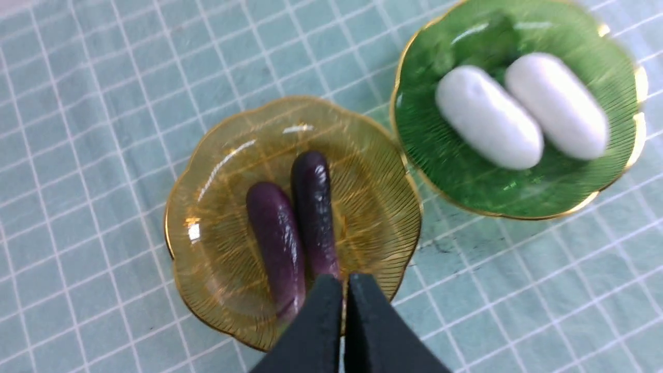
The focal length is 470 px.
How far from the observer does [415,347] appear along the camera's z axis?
3.18 inches

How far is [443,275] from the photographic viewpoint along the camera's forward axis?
0.466m

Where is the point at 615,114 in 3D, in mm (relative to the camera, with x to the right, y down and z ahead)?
(287, -80, 479)

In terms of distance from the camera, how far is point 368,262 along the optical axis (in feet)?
1.554

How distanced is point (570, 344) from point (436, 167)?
0.678ft

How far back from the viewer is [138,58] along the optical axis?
0.564m

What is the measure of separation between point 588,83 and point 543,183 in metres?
0.114

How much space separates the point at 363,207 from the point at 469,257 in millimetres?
118

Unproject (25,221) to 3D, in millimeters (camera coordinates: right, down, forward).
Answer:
(-338, 32, 516)

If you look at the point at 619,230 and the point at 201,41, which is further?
the point at 201,41

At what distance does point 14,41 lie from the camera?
0.585m

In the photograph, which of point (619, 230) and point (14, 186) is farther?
point (14, 186)

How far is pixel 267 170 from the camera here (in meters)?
0.496

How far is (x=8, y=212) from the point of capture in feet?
1.708

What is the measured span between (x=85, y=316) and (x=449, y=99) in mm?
434

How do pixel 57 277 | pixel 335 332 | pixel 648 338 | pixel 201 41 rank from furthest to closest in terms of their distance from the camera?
pixel 201 41, pixel 57 277, pixel 648 338, pixel 335 332

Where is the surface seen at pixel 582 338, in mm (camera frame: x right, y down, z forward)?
(234, 136, 440)

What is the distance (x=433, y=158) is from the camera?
1.570 feet

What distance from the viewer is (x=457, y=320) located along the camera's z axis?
0.453m

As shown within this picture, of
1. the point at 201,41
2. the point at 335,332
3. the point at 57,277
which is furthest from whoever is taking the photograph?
the point at 201,41

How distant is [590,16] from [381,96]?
0.233 meters
